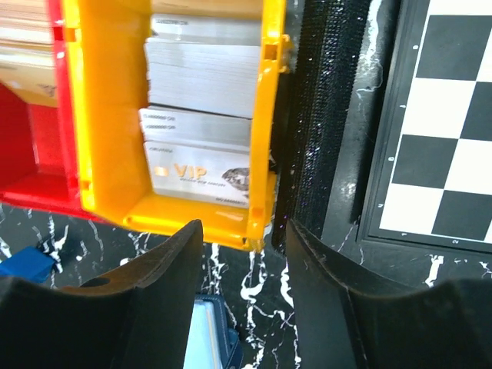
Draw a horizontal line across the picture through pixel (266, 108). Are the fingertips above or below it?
The fingertips appear below pixel (266, 108) in the picture.
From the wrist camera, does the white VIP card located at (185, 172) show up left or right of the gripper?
Easy: left.
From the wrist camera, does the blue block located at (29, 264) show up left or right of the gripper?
Easy: left.
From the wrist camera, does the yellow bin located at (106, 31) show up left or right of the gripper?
Easy: left.
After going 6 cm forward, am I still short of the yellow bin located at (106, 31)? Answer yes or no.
Yes.
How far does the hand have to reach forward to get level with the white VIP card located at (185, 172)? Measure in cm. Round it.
9 cm or so.
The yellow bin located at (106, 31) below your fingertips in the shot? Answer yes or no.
No.
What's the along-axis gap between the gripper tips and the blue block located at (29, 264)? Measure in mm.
Still 58 mm.
